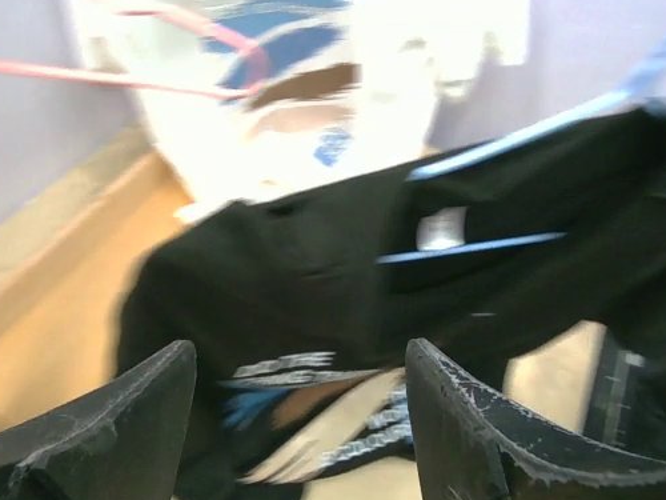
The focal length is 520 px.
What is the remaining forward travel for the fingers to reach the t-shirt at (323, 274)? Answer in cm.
It's 5.6 centimeters.
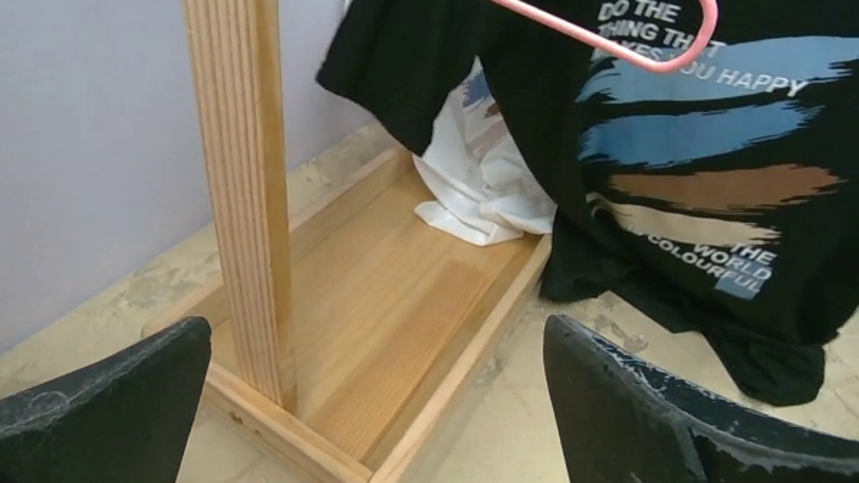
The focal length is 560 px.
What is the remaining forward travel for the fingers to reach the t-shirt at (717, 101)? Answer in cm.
It's 29.5 centimeters.
